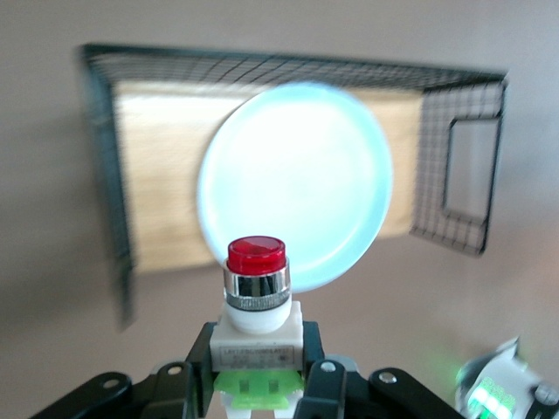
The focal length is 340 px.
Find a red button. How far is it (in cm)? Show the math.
Pixel: (255, 255)
Endpoints: (228, 255), (285, 255)
Apparent span = 285 - 228 = 57 px
Actual span ≈ 2.3 cm
Distance from the camera = focal length * actual span / apparent span = 340 * 2.3 / 57 = 13.7 cm
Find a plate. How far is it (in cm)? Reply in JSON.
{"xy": [295, 169], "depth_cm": 32.9}
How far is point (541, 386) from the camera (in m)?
0.665
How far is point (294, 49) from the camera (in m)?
0.454
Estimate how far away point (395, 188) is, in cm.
37.1
